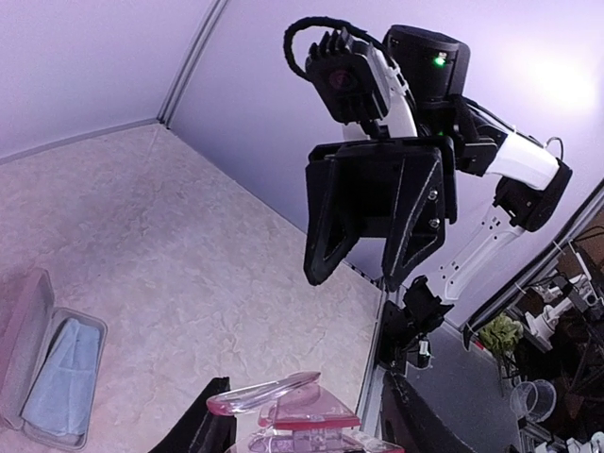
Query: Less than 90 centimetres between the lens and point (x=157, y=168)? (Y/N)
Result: Y.
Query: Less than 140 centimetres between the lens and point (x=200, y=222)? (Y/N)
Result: Y.
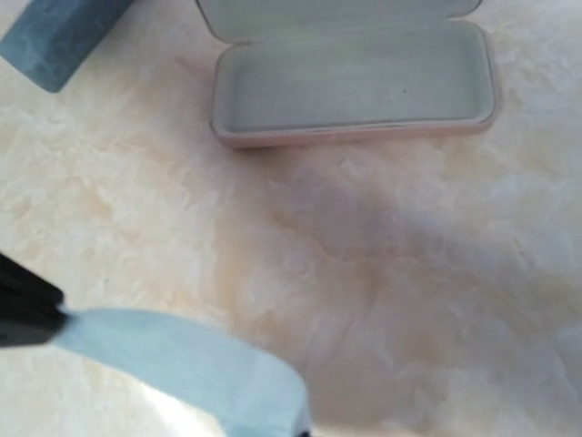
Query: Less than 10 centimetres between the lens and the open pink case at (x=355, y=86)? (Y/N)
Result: N.
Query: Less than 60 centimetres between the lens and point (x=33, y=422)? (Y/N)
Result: Y.
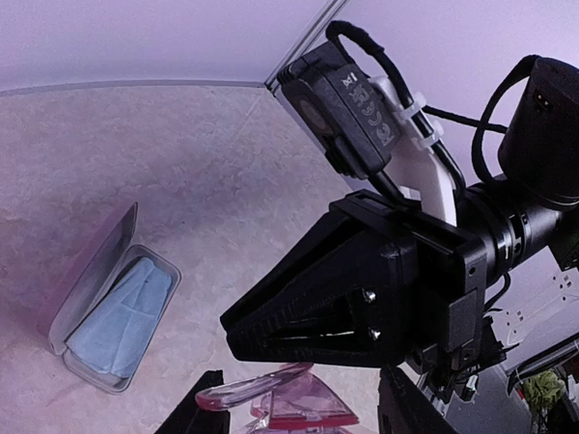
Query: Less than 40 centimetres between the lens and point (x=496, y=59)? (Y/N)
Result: N.
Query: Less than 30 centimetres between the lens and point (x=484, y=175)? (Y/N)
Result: Y.
